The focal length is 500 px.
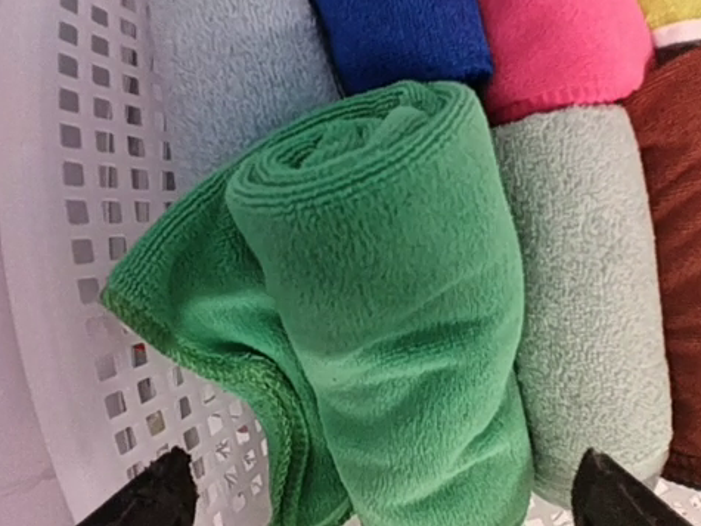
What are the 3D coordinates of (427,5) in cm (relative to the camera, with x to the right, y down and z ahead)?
(2.2, -7.4, 13.1)

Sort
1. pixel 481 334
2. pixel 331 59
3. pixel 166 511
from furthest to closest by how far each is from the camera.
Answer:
pixel 331 59
pixel 481 334
pixel 166 511

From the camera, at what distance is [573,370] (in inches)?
5.38

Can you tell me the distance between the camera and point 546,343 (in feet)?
0.451

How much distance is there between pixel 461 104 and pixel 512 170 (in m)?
0.035

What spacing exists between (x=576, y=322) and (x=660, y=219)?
45 millimetres

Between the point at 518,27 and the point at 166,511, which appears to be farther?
the point at 518,27

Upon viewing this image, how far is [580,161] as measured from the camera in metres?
0.132

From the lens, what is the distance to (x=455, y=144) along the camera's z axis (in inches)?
4.27

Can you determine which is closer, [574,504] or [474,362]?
[574,504]

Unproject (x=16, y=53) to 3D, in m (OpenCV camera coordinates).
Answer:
(-0.099, -0.059, 0.116)

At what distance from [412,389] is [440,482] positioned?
0.031 metres

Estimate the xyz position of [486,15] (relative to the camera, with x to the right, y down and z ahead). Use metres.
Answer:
(0.041, -0.075, 0.136)

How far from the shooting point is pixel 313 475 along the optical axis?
0.508ft

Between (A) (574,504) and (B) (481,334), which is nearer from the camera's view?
(A) (574,504)

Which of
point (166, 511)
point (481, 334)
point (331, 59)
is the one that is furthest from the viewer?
point (331, 59)

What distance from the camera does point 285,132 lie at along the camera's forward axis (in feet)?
0.406

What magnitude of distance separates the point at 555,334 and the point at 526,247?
0.089 ft

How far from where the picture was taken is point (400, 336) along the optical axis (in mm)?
118

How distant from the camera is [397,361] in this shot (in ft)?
0.394

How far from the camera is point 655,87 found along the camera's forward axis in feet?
0.433

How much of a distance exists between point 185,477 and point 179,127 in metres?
0.099

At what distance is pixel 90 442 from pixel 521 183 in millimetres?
153
